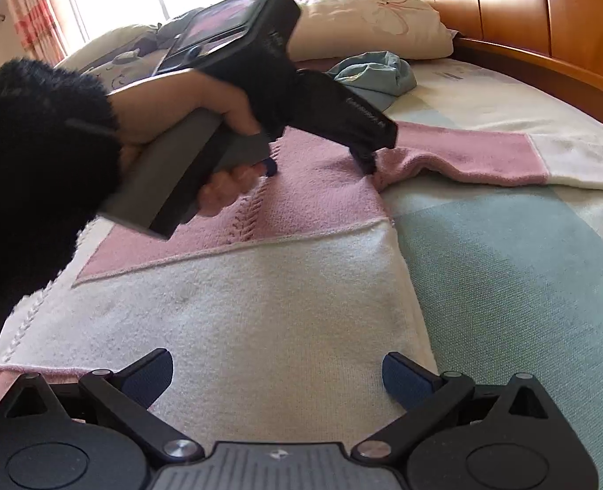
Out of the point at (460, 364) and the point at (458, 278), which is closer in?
The point at (460, 364).
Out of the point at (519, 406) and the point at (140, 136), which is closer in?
The point at (519, 406).
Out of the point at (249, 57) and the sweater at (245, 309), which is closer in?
The point at (249, 57).
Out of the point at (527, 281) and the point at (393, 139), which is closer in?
The point at (527, 281).
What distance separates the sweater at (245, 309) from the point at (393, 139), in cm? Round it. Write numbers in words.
Fifteen centimetres.
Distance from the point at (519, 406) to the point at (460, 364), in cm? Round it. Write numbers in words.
Six centimetres.
